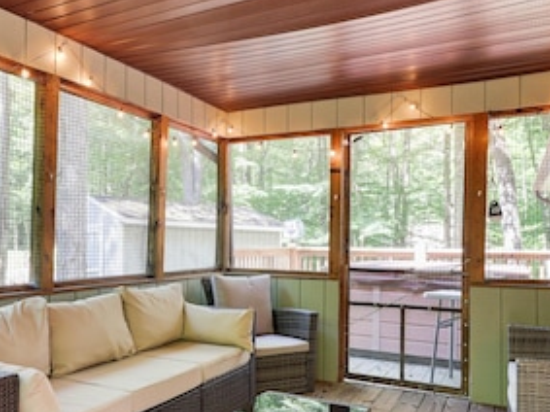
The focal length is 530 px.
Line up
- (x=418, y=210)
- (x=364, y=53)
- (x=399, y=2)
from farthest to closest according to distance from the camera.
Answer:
(x=418, y=210), (x=364, y=53), (x=399, y=2)

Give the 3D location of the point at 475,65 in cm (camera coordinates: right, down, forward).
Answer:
(133, -94, 394)

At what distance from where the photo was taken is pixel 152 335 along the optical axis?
10.6ft

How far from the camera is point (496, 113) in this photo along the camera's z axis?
4.22 m

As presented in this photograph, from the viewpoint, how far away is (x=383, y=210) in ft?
15.1

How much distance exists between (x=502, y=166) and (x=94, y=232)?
2988 mm

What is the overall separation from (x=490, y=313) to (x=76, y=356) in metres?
3.01

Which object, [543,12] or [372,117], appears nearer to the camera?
[543,12]

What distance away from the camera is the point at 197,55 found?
3.60m

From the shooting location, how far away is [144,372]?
2682 mm

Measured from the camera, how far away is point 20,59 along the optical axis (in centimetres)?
284

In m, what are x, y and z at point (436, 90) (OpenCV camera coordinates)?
(1.21, -0.88, 4.41)

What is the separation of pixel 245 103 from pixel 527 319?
2852mm

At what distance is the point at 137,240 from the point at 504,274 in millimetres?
2718

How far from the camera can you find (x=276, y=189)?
4.89 meters

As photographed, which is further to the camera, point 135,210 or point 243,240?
point 243,240

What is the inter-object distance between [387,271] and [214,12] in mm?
2633

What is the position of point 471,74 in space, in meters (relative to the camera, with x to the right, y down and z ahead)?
(1.38, -0.93, 4.15)

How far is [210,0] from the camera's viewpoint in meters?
2.79

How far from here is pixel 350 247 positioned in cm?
463

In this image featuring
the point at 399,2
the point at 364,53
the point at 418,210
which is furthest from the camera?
the point at 418,210

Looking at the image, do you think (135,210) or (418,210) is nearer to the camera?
(135,210)

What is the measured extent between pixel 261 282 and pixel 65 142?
2027 mm
